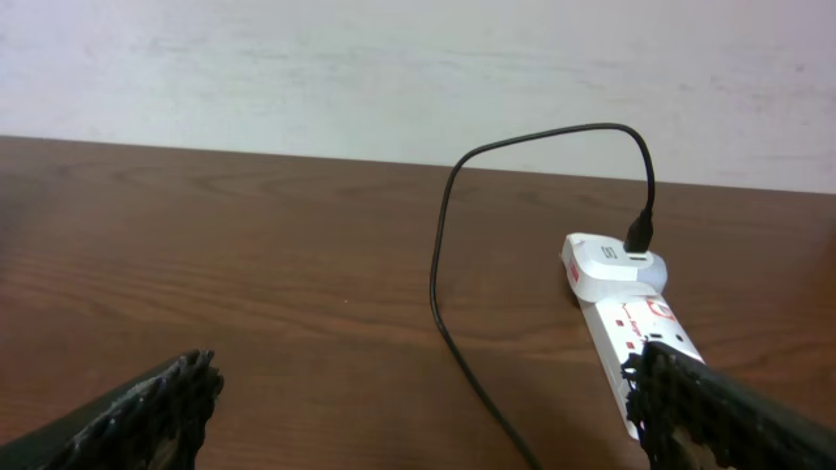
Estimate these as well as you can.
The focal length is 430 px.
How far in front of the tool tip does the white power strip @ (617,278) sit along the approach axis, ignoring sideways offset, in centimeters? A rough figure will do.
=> 21 centimeters
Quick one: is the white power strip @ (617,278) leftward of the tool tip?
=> No
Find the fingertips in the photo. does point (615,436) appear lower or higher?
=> Lower
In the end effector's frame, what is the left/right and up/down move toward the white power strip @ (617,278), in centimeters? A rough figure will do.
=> Right by 15 centimeters, then down by 9 centimeters
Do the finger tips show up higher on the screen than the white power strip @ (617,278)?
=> No
